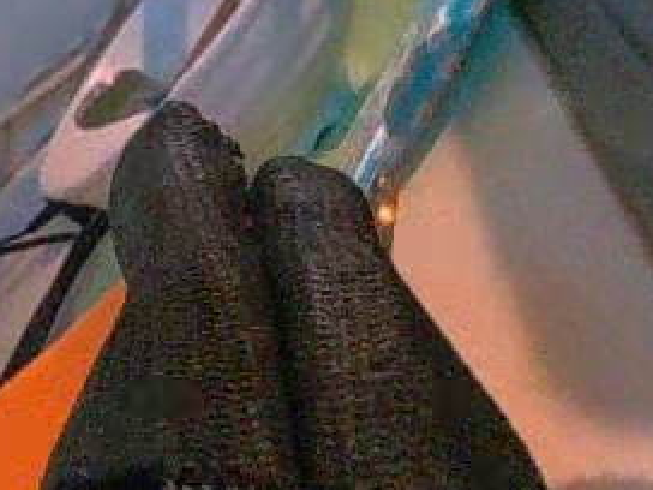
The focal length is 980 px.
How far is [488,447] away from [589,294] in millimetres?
148

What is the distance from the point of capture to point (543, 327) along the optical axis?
213 millimetres

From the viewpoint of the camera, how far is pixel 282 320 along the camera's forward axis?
0.239 feet

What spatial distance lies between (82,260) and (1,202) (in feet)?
0.48

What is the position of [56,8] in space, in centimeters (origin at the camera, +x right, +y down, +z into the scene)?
(-14.8, -12.9, 50.9)

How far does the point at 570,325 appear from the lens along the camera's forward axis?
208 millimetres

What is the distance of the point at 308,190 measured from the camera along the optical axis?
0.09m

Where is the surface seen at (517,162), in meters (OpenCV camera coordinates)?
(0.048, -0.021, 0.257)

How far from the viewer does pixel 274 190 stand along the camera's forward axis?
90 mm

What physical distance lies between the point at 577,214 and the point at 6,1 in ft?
1.26

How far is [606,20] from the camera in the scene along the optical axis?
0.873ft

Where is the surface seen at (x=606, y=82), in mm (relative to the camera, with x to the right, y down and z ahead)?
(68, -40, 248)

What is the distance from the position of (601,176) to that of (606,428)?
66mm

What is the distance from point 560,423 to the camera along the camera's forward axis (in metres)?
0.19

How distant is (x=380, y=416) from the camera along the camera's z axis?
6.4 centimetres

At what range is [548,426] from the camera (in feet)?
0.64
